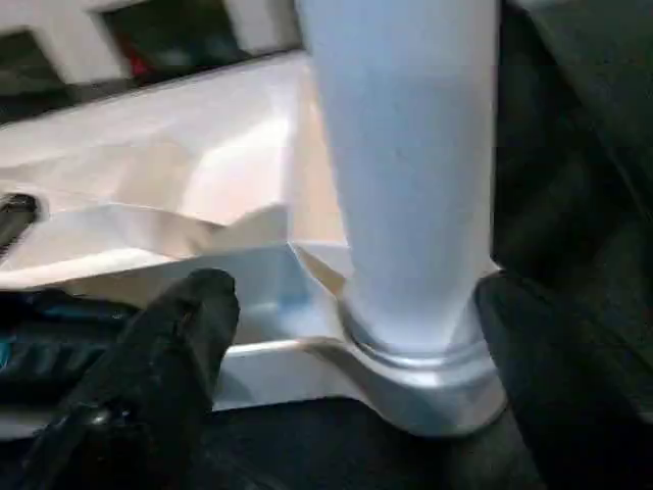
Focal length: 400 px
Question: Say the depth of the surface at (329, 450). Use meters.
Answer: 0.155 m

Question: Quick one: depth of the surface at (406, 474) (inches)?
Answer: 5.6 in

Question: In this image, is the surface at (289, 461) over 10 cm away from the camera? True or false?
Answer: true

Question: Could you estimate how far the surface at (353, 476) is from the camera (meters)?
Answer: 0.146 m

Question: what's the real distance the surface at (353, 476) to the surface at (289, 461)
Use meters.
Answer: 0.026 m

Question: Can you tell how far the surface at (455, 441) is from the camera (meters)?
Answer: 0.145 m

